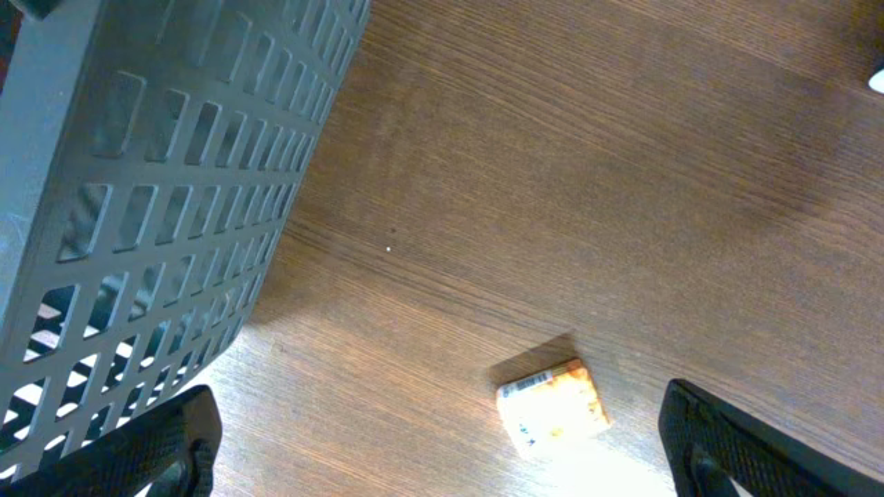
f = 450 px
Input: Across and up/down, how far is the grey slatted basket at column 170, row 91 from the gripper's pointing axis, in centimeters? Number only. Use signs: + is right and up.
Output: (-9.2, 5.4)
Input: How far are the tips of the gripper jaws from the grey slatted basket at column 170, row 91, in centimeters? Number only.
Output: 13.8
